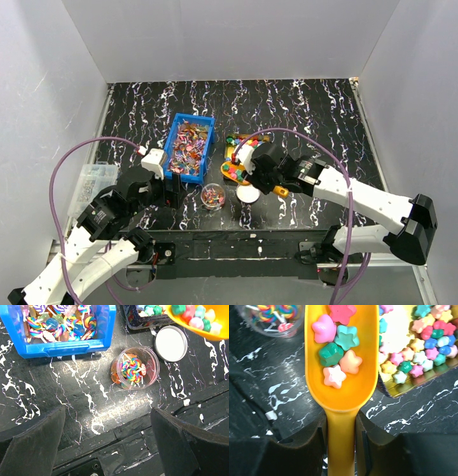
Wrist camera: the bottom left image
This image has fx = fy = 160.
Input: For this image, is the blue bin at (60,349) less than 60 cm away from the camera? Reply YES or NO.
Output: YES.
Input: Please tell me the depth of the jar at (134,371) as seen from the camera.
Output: 31.2 cm.
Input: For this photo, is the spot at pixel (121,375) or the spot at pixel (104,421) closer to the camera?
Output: The spot at pixel (121,375).
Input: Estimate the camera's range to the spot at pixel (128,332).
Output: 34.9 cm.
